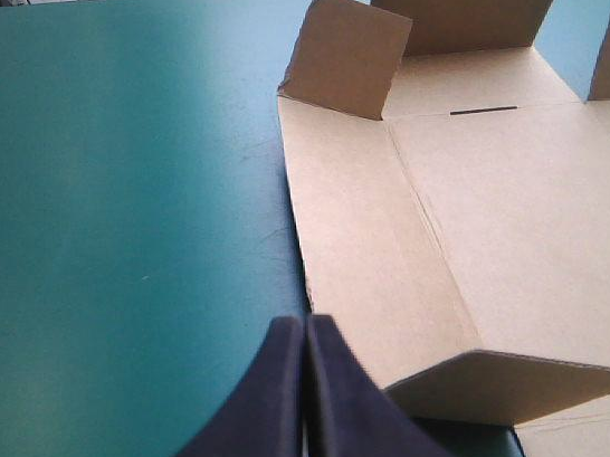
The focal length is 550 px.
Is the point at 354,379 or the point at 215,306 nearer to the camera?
the point at 354,379

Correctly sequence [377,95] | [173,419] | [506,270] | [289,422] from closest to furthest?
[289,422], [173,419], [506,270], [377,95]

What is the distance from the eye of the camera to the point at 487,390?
9.44 inches

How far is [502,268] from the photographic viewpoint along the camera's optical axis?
14.21 inches

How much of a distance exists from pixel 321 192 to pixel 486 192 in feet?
0.408

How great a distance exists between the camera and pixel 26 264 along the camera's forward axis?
367mm

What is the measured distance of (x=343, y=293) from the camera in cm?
34.6

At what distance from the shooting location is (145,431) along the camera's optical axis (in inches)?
11.20

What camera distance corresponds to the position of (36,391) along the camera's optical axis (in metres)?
0.301

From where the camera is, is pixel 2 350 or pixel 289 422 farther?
pixel 2 350

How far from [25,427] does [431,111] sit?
0.390 meters

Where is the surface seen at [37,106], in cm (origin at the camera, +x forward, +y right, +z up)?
(50.7, -24.6, 11.2)

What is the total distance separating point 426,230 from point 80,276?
0.233m

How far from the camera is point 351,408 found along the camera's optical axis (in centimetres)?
8.1

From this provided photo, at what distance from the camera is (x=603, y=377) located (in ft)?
0.720

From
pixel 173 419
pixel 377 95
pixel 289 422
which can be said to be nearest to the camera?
pixel 289 422

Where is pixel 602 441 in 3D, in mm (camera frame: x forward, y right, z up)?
(280, 146, -105)

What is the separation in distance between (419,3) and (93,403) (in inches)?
16.62

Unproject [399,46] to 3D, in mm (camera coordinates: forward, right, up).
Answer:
(448, 77, 149)

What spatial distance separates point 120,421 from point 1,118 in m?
0.335

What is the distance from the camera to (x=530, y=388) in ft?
0.769

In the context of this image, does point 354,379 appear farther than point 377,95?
No

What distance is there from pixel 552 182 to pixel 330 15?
0.701 feet
